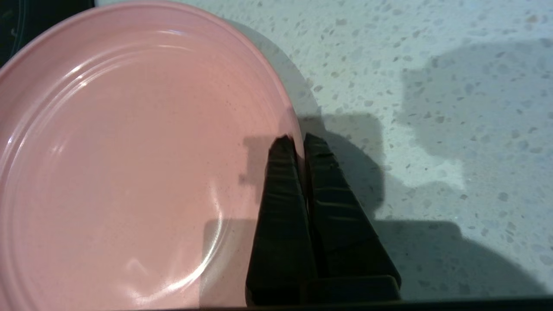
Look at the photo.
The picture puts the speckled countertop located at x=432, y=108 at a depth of 5.0 inches.
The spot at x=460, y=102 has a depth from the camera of 4.9 inches.
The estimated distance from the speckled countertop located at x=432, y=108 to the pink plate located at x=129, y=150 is 7.0 inches.
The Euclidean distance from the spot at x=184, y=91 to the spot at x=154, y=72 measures 1.0 inches.
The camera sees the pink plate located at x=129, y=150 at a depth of 7.2 inches.
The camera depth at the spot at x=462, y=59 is 5.0 inches.
